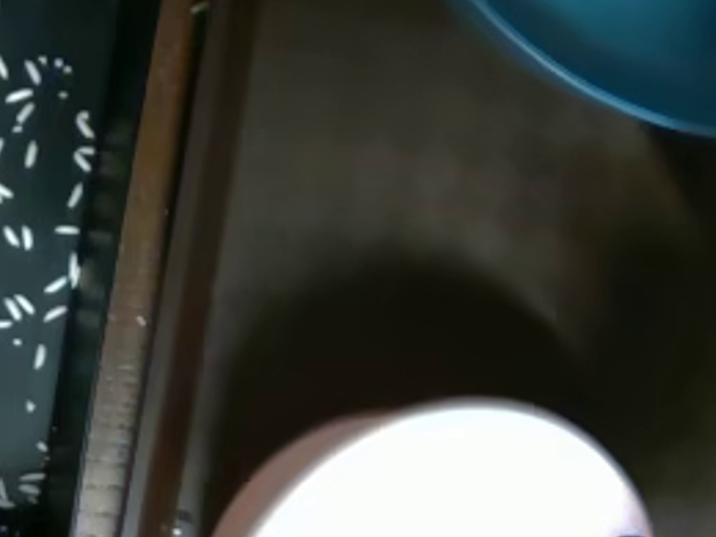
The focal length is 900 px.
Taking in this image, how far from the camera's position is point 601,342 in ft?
0.894

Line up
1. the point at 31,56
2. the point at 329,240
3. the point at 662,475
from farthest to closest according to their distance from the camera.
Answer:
the point at 662,475 > the point at 329,240 > the point at 31,56

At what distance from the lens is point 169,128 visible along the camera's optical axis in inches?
9.20

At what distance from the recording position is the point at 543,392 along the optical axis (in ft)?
0.882

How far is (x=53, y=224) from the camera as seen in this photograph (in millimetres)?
228

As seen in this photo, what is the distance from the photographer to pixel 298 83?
0.244m

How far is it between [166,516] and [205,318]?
0.183ft

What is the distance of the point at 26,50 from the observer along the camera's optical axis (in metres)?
0.223

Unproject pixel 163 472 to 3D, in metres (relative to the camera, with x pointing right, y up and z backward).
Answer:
(-0.053, -0.056, -0.239)

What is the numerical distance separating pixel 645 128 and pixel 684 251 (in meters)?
0.038

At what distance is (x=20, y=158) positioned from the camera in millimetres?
225

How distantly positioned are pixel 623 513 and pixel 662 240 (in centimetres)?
8.0

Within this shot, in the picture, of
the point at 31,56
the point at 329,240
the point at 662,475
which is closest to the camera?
the point at 31,56

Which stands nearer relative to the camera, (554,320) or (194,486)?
(194,486)

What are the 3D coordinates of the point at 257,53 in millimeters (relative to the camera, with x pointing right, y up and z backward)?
(-28, 58, -240)

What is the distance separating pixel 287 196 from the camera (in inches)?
9.63

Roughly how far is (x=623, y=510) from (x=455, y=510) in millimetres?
42

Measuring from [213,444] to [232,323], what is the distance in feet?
0.111

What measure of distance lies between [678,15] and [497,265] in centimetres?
8.8

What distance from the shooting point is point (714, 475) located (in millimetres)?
285

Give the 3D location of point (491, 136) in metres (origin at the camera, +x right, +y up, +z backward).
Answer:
(0.036, 0.037, -0.259)

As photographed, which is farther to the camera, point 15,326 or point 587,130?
point 587,130
